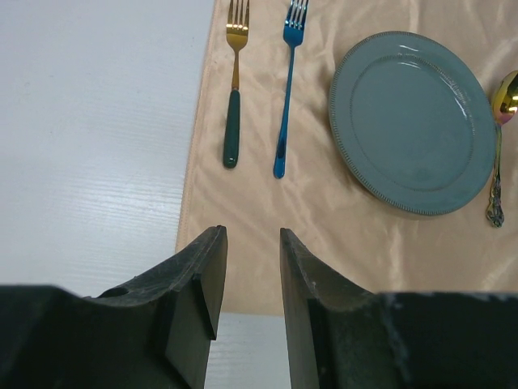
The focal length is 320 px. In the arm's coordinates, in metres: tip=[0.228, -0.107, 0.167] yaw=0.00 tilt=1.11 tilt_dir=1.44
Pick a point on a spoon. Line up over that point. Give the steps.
Spoon: at (504, 103)
Where the gripper would land: (218, 247)
Offset right in the picture ~ 0.353 m
Offset up in the picture ~ 0.186 m
Picture right, in the arm's axes = (cos(yaw), sin(yaw)) = (cos(0.00), sin(0.00)) = (1.000, 0.000)
Picture up, in the arm's axes = (-sin(yaw), cos(yaw)) = (0.000, 1.000)
Move = offset right * picture right + offset up * picture up = 0.353 * (1.000, 0.000) + 0.186 * (0.000, 1.000) = (0.353, 0.186) m
Target = tip + move = (0.228, -0.107) + (0.353, 0.186) = (0.581, 0.079) m
Distance to move = sqrt(0.353**2 + 0.186**2) = 0.399 m
Lined up to begin with (within 0.02 m)? 0.399 >= 0.02, so no
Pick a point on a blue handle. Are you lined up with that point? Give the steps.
Blue handle: at (279, 166)
Where the gripper would land: (218, 247)
Offset right in the picture ~ 0.059 m
Offset up in the picture ~ 0.082 m
Picture right, in the arm's axes = (cos(yaw), sin(yaw)) = (cos(0.00), sin(0.00)) = (1.000, 0.000)
Picture up, in the arm's axes = (-sin(yaw), cos(yaw)) = (0.000, 1.000)
Move = offset right * picture right + offset up * picture up = 0.059 * (1.000, 0.000) + 0.082 * (0.000, 1.000) = (0.059, 0.082) m
Target = tip + move = (0.228, -0.107) + (0.059, 0.082) = (0.287, -0.025) m
Distance to move = sqrt(0.059**2 + 0.082**2) = 0.101 m
Lined up (within 0.02 m)? 0.101 >= 0.02, so no
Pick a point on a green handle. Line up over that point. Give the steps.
Green handle: at (231, 147)
Where the gripper would land: (218, 247)
Offset right in the picture ~ 0.008 m
Offset up in the picture ~ 0.096 m
Picture right, in the arm's axes = (cos(yaw), sin(yaw)) = (cos(0.00), sin(0.00)) = (1.000, 0.000)
Picture up, in the arm's axes = (-sin(yaw), cos(yaw)) = (0.000, 1.000)
Move = offset right * picture right + offset up * picture up = 0.008 * (1.000, 0.000) + 0.096 * (0.000, 1.000) = (0.008, 0.096) m
Target = tip + move = (0.228, -0.107) + (0.008, 0.096) = (0.236, -0.011) m
Distance to move = sqrt(0.008**2 + 0.096**2) = 0.096 m
Lined up to begin with (within 0.02 m)? 0.096 >= 0.02, so no
